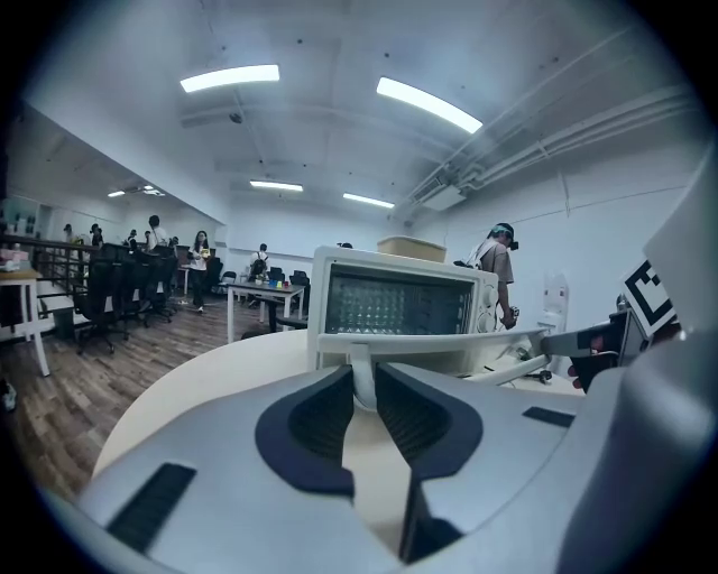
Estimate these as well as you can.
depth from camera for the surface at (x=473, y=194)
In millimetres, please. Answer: Close to 2726 millimetres.
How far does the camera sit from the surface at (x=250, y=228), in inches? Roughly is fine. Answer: Approximately 153 inches.
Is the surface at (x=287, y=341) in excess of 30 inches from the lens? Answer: no
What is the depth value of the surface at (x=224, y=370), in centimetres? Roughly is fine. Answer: Maybe 29 centimetres.
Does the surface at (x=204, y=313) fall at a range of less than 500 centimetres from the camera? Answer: yes
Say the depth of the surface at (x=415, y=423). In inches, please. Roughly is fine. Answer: About 3 inches from the camera.
